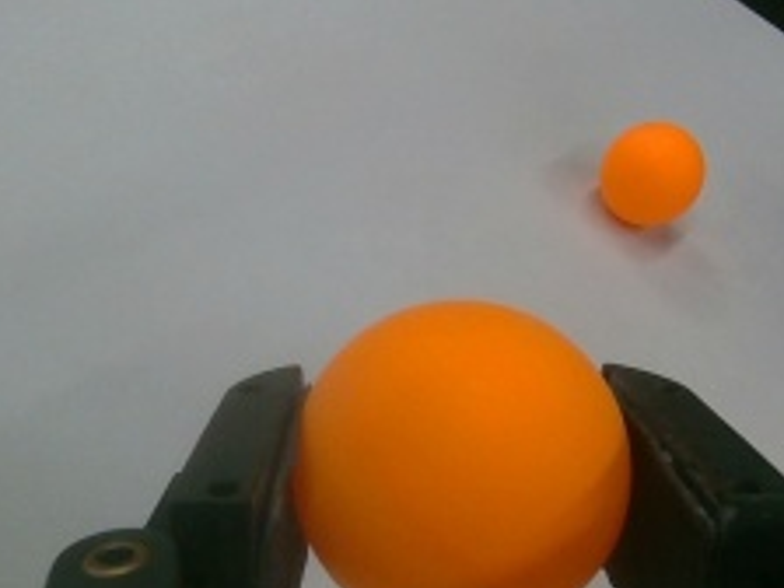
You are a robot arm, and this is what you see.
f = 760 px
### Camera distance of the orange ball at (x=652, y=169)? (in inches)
Approximately 11.2 inches

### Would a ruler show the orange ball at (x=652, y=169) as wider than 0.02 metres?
Yep

